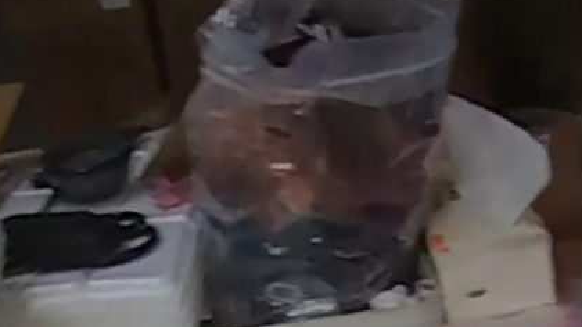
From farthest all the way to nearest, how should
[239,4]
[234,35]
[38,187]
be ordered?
[38,187]
[239,4]
[234,35]

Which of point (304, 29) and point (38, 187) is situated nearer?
point (304, 29)

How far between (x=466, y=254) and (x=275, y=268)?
15.6 cm

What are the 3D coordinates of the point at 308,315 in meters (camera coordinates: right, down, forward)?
(0.014, 0.119, 0.702)

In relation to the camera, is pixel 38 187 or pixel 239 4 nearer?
pixel 239 4

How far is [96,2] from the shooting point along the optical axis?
1.926 m

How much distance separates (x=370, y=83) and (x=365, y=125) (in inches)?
1.99

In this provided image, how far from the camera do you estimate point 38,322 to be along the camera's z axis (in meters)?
0.671

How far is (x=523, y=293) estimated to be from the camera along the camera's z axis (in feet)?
2.359

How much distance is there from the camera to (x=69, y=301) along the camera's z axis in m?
0.666

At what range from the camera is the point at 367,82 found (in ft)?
1.918

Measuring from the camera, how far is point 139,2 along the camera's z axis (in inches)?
75.81

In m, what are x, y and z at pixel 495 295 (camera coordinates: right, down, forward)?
(0.164, 0.106, 0.722)

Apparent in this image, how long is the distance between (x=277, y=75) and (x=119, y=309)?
0.214 m

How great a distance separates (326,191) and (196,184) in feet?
0.403

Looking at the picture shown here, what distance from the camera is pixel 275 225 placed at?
0.659 metres

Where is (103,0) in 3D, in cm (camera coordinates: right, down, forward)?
(-40.4, -35.0, 192.7)

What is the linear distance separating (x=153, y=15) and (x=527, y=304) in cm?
137.3

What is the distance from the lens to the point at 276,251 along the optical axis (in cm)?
67.1

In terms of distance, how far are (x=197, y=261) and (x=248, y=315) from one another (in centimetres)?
6.5

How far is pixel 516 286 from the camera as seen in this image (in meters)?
0.718

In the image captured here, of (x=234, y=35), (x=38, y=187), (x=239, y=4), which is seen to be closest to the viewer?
(x=234, y=35)
